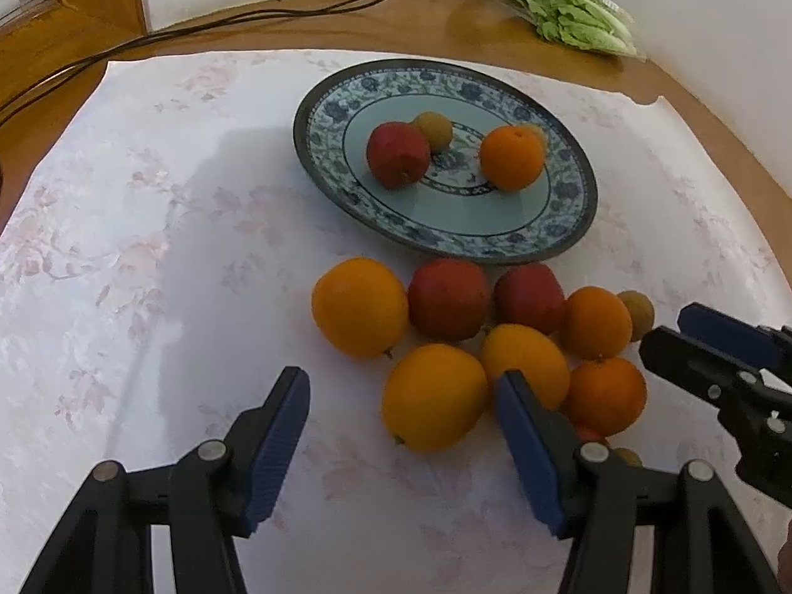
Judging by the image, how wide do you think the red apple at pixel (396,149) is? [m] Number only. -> 0.030
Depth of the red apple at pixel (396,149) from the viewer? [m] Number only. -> 0.171
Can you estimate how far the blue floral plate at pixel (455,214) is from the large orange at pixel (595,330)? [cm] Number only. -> 8.7
